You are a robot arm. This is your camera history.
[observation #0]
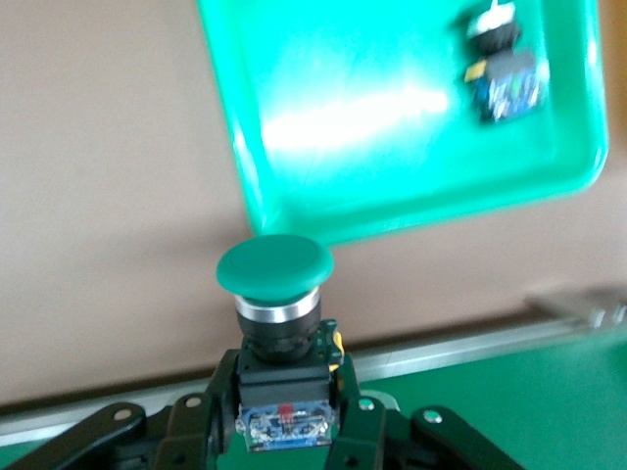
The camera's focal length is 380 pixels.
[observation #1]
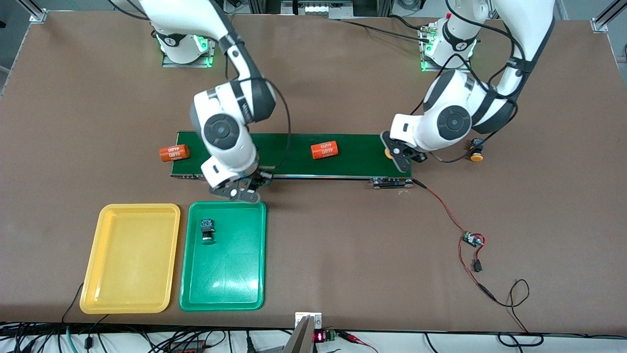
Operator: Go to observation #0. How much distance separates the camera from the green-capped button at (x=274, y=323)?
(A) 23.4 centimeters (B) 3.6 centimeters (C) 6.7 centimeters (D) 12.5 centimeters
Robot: D
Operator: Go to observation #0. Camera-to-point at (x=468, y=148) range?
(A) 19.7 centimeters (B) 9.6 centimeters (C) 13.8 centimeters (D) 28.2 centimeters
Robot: D
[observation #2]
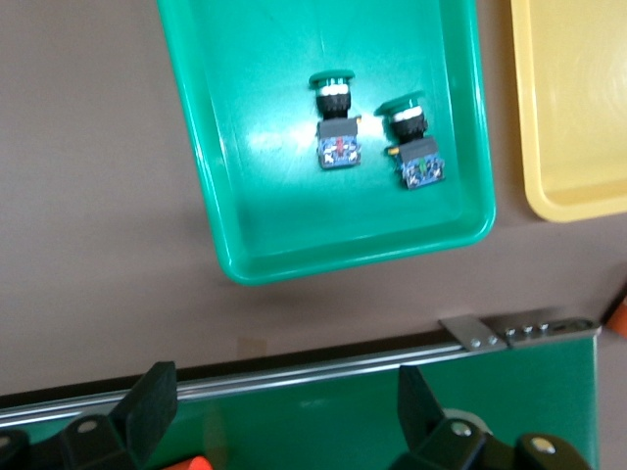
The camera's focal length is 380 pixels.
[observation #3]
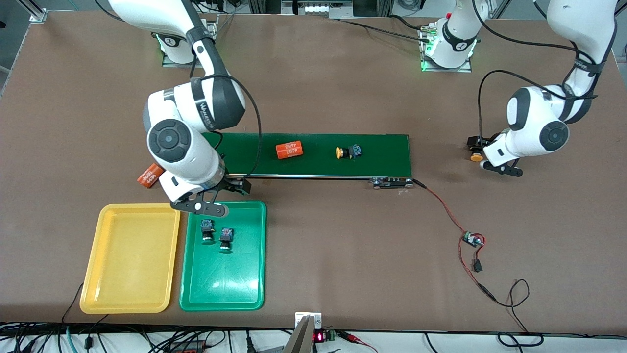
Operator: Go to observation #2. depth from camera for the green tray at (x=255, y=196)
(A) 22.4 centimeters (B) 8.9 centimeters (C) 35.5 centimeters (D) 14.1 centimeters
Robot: C
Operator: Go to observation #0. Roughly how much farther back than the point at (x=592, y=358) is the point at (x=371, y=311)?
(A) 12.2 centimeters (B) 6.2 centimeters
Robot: B
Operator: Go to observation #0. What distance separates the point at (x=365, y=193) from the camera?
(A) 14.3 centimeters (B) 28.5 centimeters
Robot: B
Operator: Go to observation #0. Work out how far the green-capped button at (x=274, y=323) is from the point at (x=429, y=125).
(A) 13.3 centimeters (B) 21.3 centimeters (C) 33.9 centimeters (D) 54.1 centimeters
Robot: B
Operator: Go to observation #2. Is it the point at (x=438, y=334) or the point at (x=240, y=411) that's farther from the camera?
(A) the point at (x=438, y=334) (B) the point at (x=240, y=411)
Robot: A
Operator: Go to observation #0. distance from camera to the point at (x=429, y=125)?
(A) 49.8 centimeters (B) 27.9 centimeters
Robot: B
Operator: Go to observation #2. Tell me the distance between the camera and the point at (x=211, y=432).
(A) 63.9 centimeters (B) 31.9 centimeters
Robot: B
